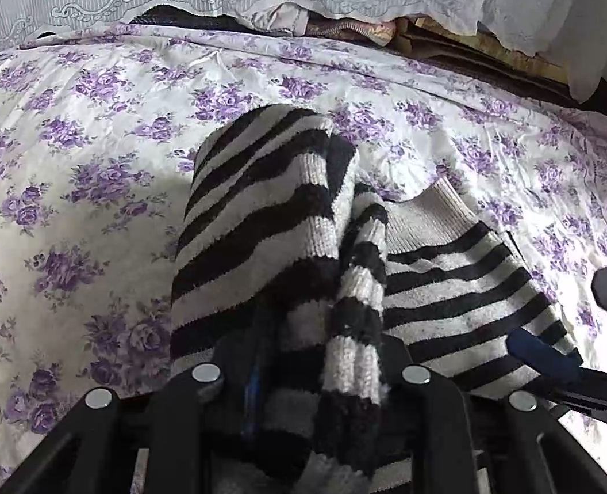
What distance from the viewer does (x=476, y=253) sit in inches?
10.97

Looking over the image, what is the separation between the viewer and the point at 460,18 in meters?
0.460

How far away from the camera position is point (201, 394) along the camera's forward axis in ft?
0.248

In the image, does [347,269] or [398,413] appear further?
[347,269]

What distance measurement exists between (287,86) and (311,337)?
36.8cm

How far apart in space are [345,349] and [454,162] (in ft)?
1.148

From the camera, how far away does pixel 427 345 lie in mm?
199

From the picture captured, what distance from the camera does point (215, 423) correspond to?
73 millimetres

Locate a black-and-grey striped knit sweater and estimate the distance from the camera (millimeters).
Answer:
(463,303), 232 millimeters

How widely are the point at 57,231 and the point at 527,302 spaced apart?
381 mm

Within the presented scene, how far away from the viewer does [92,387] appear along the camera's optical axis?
16.6 cm

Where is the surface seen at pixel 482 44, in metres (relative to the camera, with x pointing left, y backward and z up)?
(-0.338, -0.519, 0.374)

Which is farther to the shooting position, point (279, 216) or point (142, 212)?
point (142, 212)

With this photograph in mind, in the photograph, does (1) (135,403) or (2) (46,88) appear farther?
(2) (46,88)

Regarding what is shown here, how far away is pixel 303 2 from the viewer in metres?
0.472

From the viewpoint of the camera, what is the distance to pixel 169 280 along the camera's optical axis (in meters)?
0.225

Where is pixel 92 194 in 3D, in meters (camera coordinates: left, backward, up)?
(0.181, -0.259, 0.041)

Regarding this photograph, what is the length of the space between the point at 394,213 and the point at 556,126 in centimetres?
43.1

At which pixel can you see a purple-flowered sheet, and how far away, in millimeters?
[26, 200], 227 millimeters
